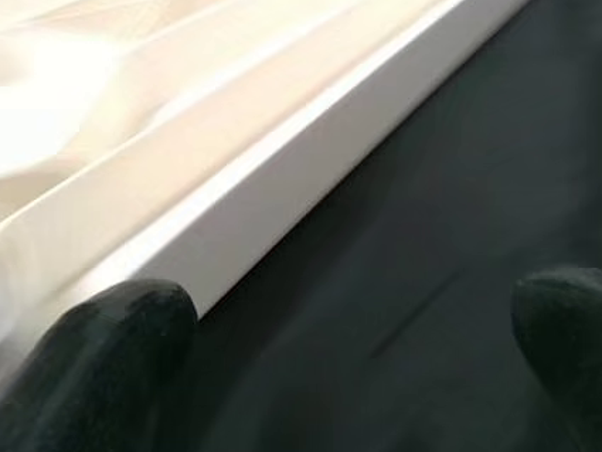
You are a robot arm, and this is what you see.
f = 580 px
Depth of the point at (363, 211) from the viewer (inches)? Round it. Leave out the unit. 8
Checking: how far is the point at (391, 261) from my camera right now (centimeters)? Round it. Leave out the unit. 19
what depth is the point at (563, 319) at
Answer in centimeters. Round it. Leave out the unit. 9
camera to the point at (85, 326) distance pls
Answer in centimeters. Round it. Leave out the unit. 8
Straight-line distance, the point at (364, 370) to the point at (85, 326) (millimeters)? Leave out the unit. 99
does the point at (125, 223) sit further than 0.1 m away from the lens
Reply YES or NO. YES
